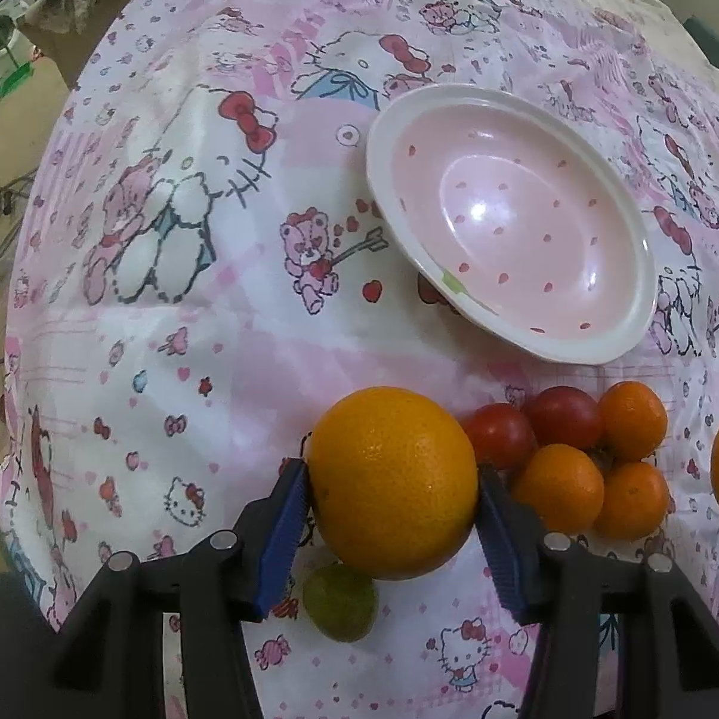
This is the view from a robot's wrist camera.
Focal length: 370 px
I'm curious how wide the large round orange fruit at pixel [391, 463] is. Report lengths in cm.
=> Maybe 4.8 cm.
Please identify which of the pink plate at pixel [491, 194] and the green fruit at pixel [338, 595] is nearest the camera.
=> The closer one is the green fruit.
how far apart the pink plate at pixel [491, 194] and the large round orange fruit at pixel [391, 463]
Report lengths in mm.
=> Best guess: 183 mm.
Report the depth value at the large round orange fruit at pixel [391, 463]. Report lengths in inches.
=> 3.7 in from the camera.
